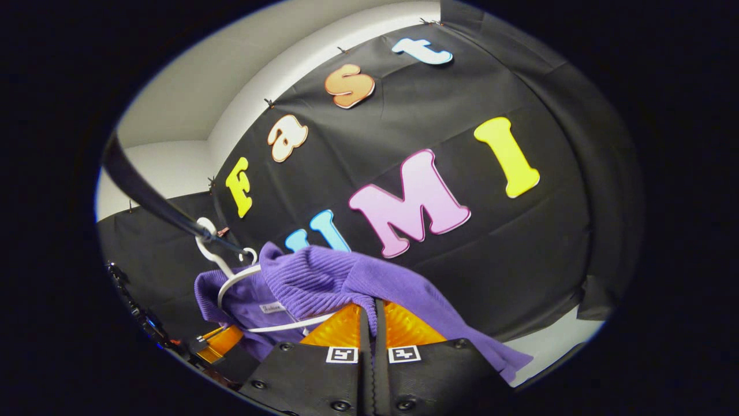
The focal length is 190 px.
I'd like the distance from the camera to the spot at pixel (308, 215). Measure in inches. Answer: 28.2 inches
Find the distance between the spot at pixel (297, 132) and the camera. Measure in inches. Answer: 26.9 inches
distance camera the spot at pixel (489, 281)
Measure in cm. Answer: 54.0 centimeters
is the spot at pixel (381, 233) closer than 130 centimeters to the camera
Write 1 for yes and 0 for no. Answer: 1
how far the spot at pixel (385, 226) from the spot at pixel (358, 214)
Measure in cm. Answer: 10.4 centimeters
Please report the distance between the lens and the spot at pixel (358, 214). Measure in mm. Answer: 642 millimeters
